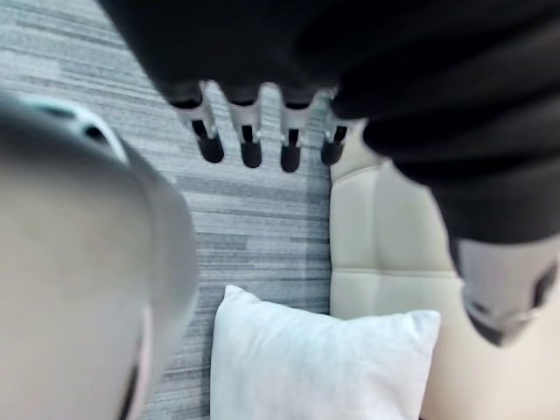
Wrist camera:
Depth check: which is nearer the camera, pixel (320,267) or pixel (171,145)?

Pixel (171,145) is in front.

Tell me if pixel (529,197) is beyond 0.03m from the camera.

Yes.

Checking: how far is pixel (227,129) from my camera right now?

0.564m from the camera.

Work out which of pixel (177,124) and pixel (391,94) is closer to the camera.

Looks like pixel (391,94).

Has pixel (226,115) got more than 1m of space between it and the camera?

No.

